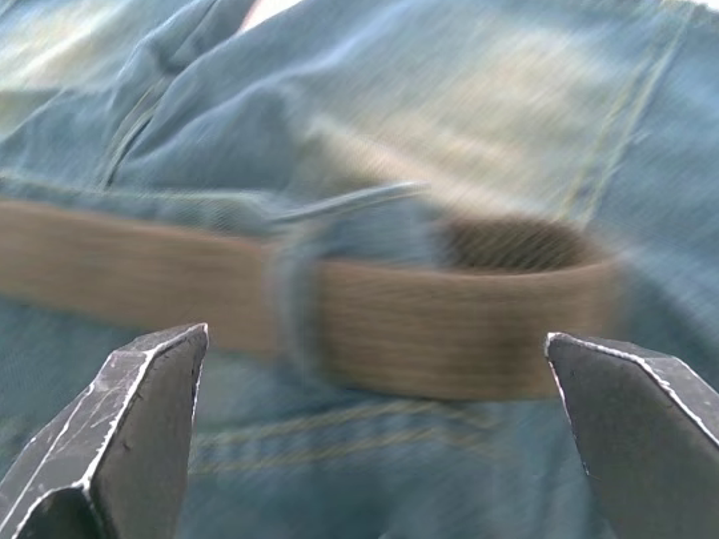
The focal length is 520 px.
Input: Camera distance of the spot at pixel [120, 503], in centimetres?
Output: Estimated at 6.1 cm.
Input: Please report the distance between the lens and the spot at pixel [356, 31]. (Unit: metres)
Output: 0.262 m from the camera.
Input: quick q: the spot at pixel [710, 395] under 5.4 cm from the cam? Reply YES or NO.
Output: NO.
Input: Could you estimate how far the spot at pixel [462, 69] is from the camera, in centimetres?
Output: I'd say 24.3 cm.
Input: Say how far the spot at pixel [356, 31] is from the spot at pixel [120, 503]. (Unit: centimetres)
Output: approx 25.1 cm
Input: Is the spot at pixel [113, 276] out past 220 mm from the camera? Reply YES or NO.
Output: NO.
